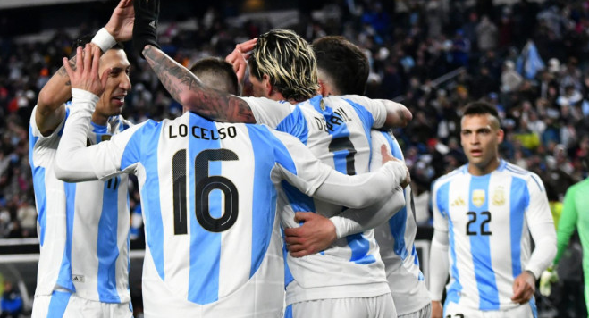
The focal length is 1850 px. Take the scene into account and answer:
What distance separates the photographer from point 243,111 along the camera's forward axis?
24.2 feet

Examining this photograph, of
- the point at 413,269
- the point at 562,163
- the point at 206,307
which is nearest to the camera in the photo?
the point at 206,307

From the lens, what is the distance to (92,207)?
8.83m

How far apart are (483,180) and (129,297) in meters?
4.50

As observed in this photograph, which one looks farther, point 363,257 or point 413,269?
point 413,269

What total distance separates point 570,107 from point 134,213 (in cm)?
943

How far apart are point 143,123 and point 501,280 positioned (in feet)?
18.5

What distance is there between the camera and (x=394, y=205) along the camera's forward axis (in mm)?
7946

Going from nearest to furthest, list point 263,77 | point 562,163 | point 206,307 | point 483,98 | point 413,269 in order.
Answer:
point 206,307
point 263,77
point 413,269
point 562,163
point 483,98

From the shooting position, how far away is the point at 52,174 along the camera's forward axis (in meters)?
8.80

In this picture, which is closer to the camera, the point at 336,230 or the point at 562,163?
the point at 336,230

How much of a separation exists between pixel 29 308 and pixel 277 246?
19.7 m

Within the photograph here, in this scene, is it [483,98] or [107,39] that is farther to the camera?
[483,98]

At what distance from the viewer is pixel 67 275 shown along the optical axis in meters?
8.55

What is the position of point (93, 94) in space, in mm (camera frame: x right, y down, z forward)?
(-831, -268, 7674)

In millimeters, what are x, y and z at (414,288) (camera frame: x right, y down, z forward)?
(637, 692, 9863)

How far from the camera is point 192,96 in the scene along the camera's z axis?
7300 mm

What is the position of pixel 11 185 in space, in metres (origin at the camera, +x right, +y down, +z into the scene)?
(-6.29, 0.59, 41.19)

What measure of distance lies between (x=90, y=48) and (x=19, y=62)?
50.1 meters

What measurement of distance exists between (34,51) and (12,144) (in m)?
14.7

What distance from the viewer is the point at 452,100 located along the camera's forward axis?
40794mm

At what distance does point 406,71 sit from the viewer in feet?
151

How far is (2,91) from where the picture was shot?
52460 mm
